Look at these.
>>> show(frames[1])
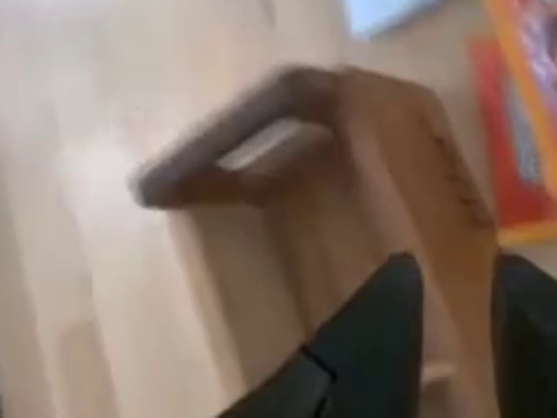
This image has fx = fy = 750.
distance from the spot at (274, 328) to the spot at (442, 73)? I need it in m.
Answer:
0.096 metres
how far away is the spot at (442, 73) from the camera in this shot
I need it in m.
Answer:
0.225 metres
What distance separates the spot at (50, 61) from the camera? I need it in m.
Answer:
0.368 metres
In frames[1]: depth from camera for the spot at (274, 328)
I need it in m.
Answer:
0.241 metres
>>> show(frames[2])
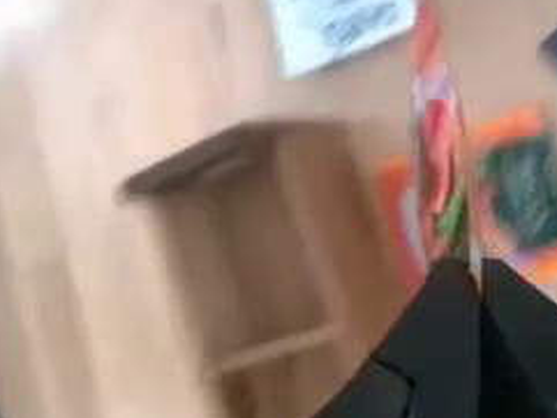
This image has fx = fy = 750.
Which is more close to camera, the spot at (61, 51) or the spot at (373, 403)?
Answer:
the spot at (373, 403)
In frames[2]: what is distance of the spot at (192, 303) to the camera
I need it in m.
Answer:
0.317 metres
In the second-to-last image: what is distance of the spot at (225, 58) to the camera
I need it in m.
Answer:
0.289 metres
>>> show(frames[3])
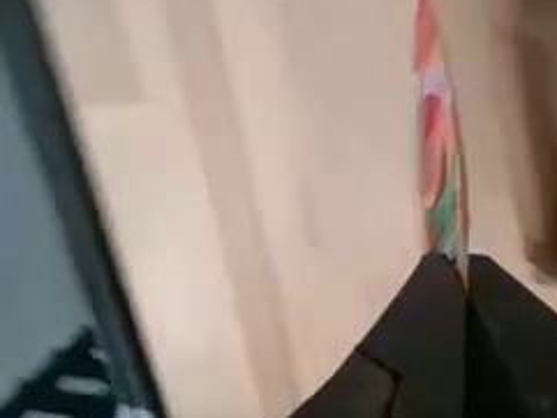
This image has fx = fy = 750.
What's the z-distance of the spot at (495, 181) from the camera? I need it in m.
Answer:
0.294 metres
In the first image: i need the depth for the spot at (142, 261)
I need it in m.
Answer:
0.322 metres
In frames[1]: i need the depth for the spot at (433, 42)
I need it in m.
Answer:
0.227 metres
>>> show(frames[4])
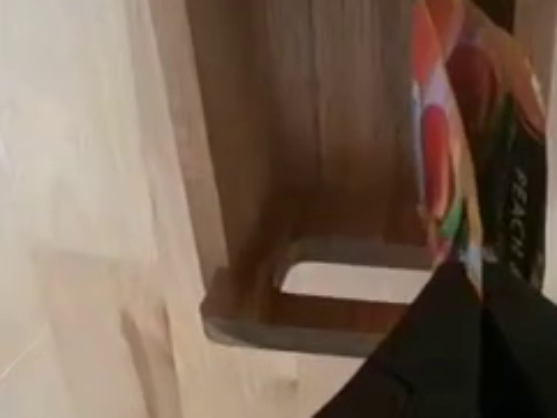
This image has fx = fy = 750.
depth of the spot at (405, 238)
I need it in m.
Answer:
0.208 metres
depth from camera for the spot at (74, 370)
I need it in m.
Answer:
0.303 metres
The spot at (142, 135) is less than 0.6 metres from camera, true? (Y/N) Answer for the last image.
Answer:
Y
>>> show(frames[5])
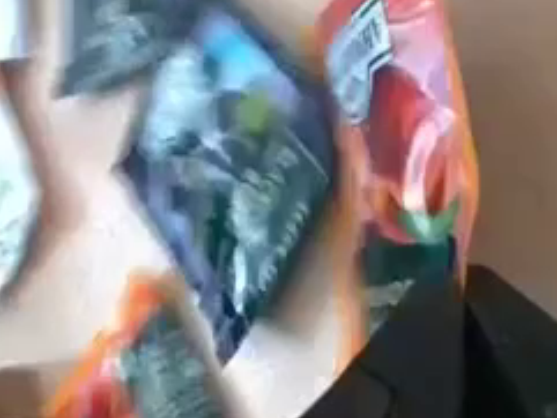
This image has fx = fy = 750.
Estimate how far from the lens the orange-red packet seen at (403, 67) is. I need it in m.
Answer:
0.116 metres
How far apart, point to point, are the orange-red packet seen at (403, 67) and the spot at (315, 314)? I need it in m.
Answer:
0.066 metres
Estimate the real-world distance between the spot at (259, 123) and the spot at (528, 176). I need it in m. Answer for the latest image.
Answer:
0.070 metres
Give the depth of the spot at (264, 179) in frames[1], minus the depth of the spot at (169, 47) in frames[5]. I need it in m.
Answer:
0.043 metres
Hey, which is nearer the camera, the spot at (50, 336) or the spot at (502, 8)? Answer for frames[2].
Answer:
the spot at (502, 8)
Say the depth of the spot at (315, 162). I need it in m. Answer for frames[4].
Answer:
0.212 metres
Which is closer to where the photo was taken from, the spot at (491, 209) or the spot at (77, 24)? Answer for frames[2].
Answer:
the spot at (491, 209)
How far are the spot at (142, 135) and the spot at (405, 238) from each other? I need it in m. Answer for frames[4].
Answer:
0.084 metres
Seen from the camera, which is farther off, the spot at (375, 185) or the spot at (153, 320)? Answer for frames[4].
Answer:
the spot at (153, 320)
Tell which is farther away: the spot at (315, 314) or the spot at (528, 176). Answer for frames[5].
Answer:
the spot at (315, 314)
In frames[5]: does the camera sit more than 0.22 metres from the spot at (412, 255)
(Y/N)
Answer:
N
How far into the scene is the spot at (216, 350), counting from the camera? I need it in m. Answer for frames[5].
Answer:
0.189 metres
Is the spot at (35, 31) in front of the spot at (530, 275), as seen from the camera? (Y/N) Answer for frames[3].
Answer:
N
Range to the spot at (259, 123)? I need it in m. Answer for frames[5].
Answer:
0.173 metres
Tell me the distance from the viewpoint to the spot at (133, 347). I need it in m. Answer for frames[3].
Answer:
0.440 metres
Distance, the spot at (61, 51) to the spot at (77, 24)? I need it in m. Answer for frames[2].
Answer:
0.019 metres
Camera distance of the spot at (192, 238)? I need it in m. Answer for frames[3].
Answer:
0.382 metres
